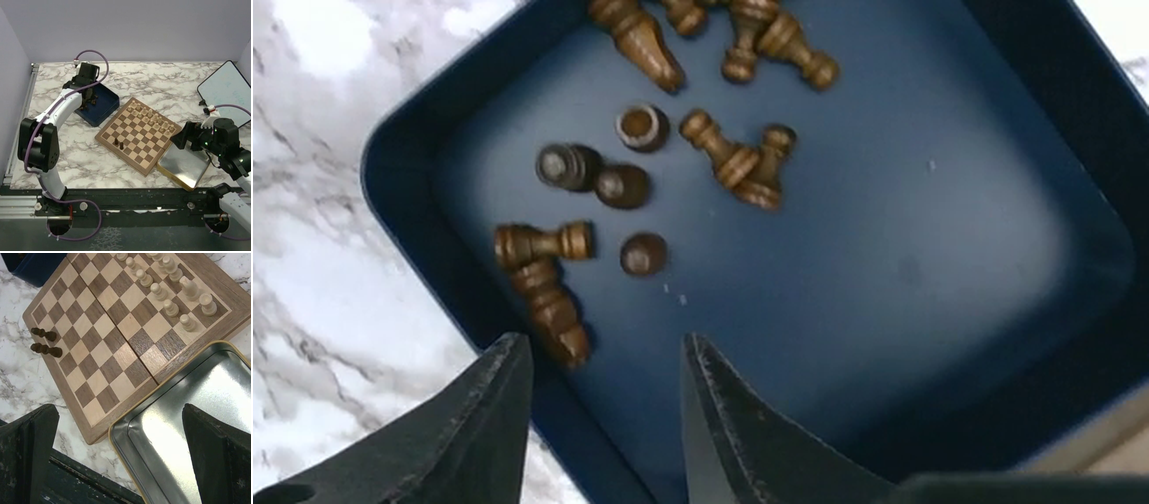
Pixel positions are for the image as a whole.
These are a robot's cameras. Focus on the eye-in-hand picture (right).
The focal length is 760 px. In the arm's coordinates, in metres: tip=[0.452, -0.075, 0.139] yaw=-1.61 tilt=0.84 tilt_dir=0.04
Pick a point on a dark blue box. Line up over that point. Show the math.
Dark blue box: pixel (977, 229)
Going straight down, the gripper lands at: (649, 296)
Error right in the image ≈ 0.111 m
Error up in the image ≈ 0.023 m
Image right, in the arm's axes = (cos(yaw), sin(yaw)) = (cos(-1.61), sin(-1.61)) = (-0.039, -0.999)
Image up, in the arm's axes = (-sin(yaw), cos(yaw)) = (0.999, -0.039)
Move = error right · image right + error up · image up = 0.111 · (-0.039, -0.999) + 0.023 · (0.999, -0.039) = (0.019, -0.112) m
Goal = tip + move = (0.452, -0.075) + (0.019, -0.112) = (0.471, -0.187) m
Distance to move = √(0.019² + (-0.112)²) = 0.114 m
Lined up to begin with (within 0.02 m)? 0.114 ≥ 0.02, so no
